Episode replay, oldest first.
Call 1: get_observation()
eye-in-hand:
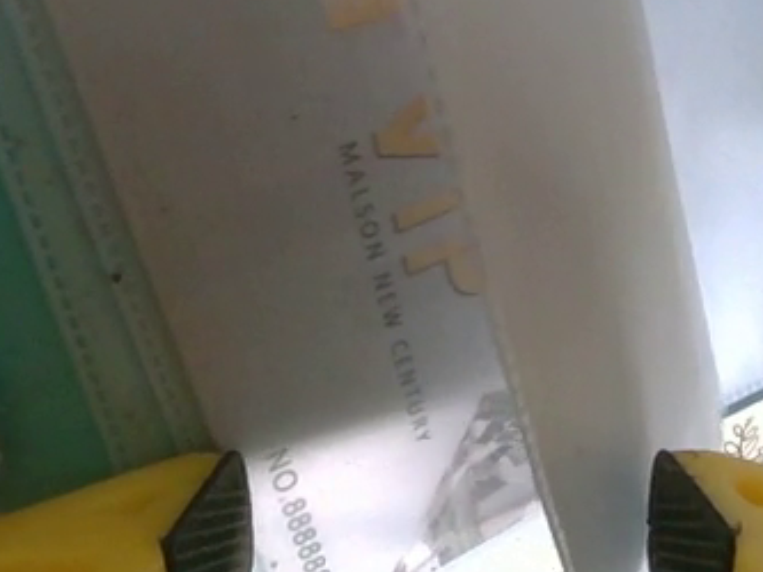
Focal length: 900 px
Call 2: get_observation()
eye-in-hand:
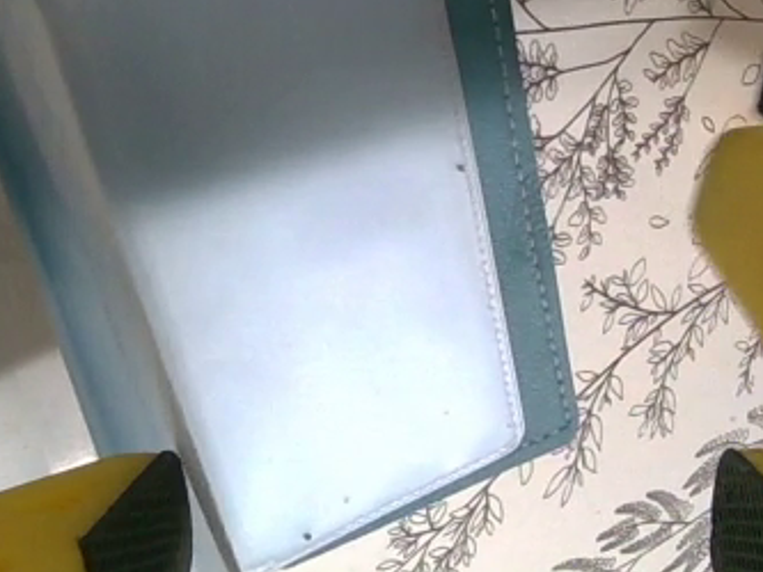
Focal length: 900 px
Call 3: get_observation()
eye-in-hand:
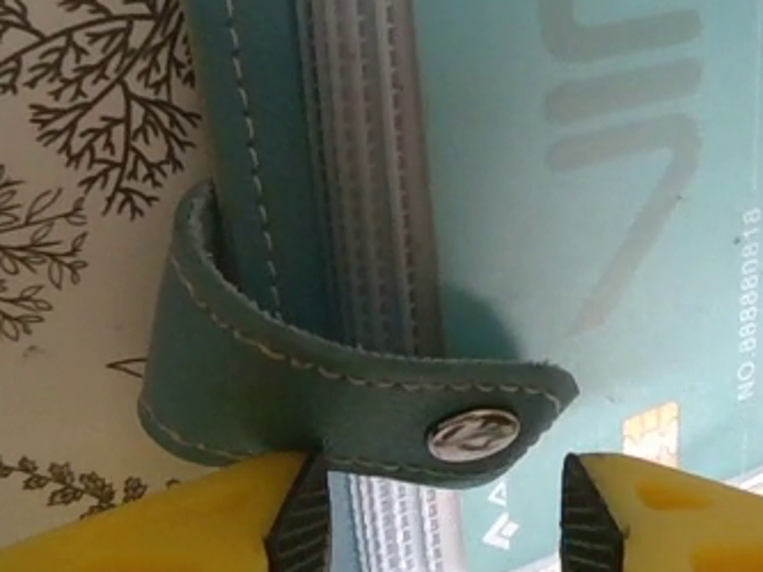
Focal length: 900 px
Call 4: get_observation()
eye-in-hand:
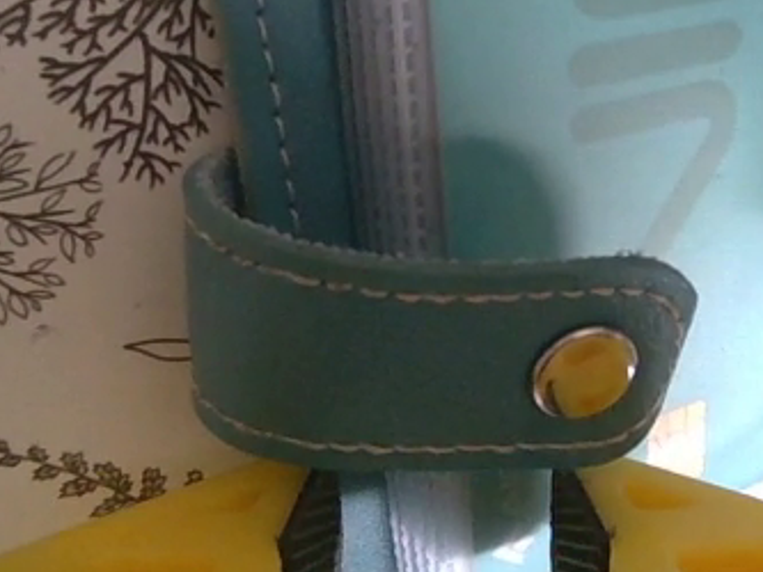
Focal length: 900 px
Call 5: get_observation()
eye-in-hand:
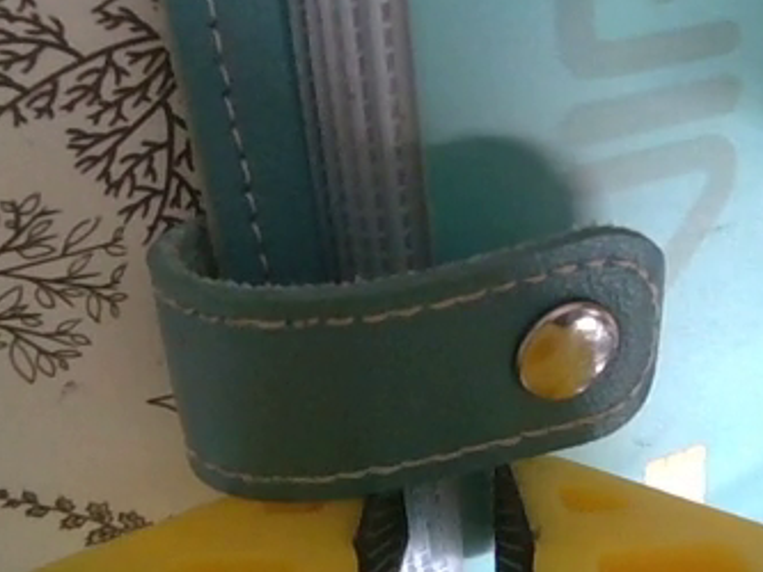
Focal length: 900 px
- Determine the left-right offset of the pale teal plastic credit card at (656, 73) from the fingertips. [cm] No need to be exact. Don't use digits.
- right two centimetres
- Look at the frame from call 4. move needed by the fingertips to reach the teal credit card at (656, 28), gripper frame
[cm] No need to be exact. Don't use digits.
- right two centimetres, then up five centimetres, then forward one centimetre
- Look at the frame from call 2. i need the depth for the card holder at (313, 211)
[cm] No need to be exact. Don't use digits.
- thirteen centimetres
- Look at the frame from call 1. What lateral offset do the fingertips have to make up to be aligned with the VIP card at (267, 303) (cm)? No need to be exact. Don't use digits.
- left two centimetres
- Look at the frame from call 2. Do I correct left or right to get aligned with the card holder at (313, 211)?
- left
